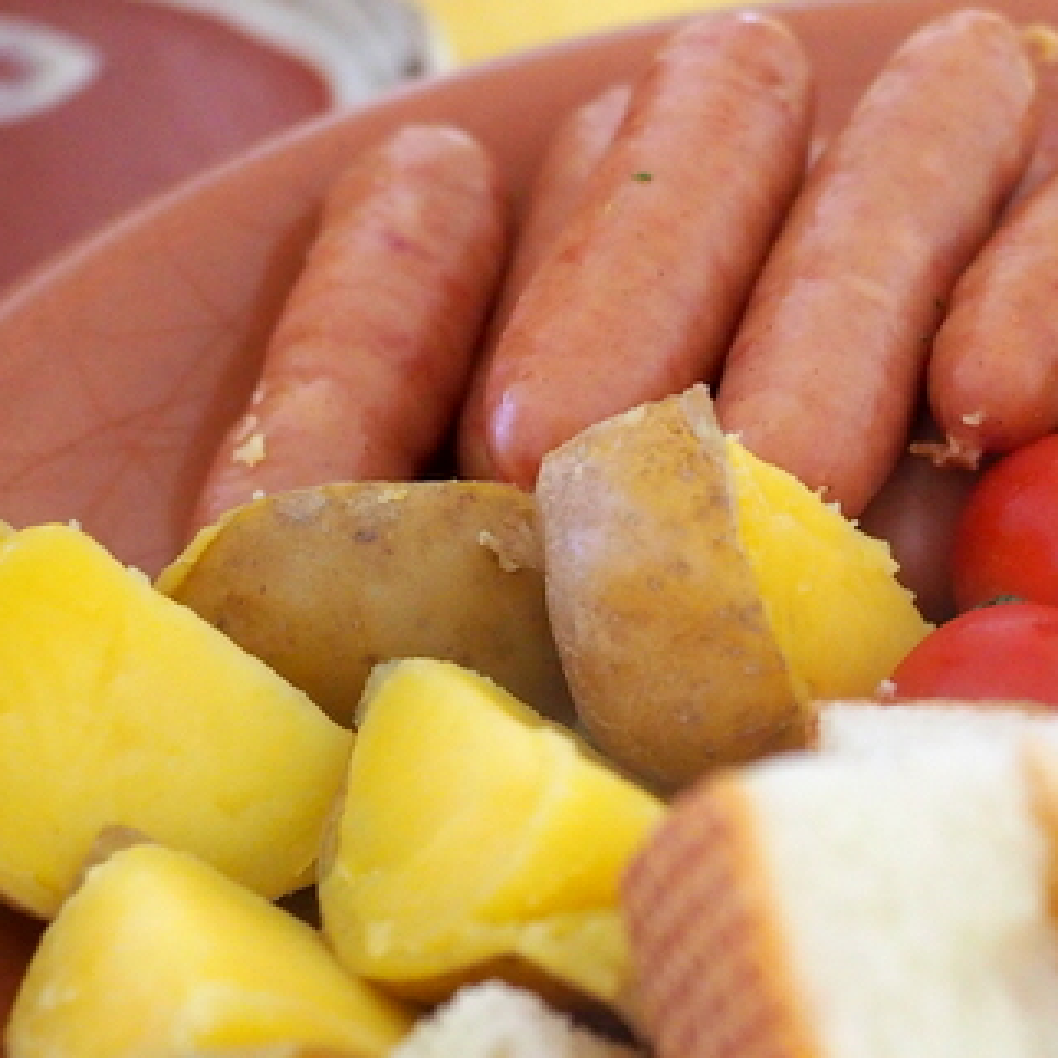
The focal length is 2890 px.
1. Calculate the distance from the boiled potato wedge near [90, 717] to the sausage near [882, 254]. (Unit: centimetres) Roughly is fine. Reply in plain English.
The Euclidean distance from the boiled potato wedge near [90, 717] to the sausage near [882, 254] measures 10 cm.
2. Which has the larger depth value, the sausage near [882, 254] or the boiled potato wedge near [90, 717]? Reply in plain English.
In terms of distance to the camera, between the sausage near [882, 254] and the boiled potato wedge near [90, 717] the larger belongs to the sausage.
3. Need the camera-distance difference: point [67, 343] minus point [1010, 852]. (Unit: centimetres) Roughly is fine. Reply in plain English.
Seen from the camera, point [67, 343] lies further off than point [1010, 852] by about 11 cm.
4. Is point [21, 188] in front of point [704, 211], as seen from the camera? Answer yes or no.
no
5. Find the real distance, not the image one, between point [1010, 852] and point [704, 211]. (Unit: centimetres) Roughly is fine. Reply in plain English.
Going straight from point [1010, 852] to point [704, 211] covers 12 cm.
